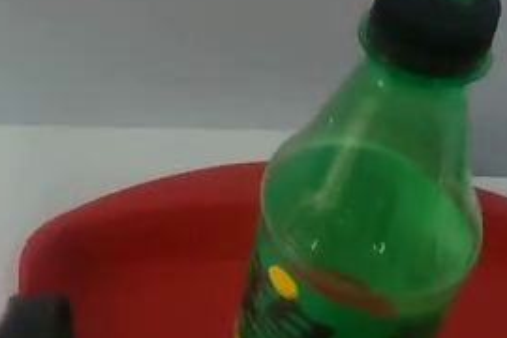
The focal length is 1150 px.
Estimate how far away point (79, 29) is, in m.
0.52
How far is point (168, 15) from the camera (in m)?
0.52
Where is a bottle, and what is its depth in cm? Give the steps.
Position in the image: (368, 243)
Edge pixels: (262, 208), (475, 255)
Span in pixels = √((475 - 262)² + (255 - 208)²) = 218 px
Physical span ≈ 5.7 cm
Depth = focal length × physical span / span in pixels = 1150 × 5.7 / 218 = 30.1 cm
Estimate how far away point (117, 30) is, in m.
0.53
